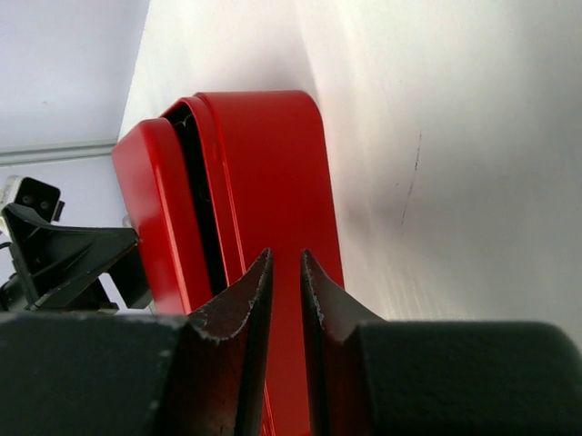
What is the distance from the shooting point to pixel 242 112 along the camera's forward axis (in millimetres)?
152

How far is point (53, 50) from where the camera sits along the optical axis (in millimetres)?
445

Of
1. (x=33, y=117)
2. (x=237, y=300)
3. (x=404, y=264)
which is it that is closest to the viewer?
(x=237, y=300)

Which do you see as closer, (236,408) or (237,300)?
(236,408)

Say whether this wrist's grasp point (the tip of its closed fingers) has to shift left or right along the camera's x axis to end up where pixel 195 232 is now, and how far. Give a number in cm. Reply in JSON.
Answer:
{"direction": "left", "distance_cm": 4.1}

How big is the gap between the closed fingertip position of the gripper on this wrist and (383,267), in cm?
4.3

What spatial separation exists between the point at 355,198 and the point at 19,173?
813 millimetres

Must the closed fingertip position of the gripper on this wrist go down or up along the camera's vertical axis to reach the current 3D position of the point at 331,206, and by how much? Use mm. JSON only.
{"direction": "up", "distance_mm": 23}

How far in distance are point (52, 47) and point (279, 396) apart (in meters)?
0.496

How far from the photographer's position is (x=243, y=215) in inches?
5.95

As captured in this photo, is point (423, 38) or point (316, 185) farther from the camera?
point (316, 185)

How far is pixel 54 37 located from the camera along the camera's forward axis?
0.424 m

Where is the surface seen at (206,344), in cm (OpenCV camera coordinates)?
(-1.0, 1.5, 4.2)

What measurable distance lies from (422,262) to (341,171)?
0.056 meters

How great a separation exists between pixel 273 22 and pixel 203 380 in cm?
19.1

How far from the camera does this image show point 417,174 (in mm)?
131

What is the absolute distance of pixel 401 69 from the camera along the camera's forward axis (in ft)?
0.421

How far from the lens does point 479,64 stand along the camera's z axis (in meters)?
0.106

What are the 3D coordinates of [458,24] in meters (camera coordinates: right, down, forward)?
(0.051, -0.059, 0.108)

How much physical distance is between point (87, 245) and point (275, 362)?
0.608ft

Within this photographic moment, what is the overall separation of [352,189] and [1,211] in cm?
29.3

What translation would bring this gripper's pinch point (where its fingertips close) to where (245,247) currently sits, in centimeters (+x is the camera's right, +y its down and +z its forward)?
(-1.8, -0.5, 0.4)

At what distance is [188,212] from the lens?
0.516 ft

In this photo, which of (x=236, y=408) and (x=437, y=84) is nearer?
(x=236, y=408)

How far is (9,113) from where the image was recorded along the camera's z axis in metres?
0.570

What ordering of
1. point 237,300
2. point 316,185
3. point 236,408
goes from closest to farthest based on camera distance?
1. point 236,408
2. point 237,300
3. point 316,185

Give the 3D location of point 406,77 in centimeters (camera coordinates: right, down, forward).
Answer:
(4.1, -5.0, 12.8)
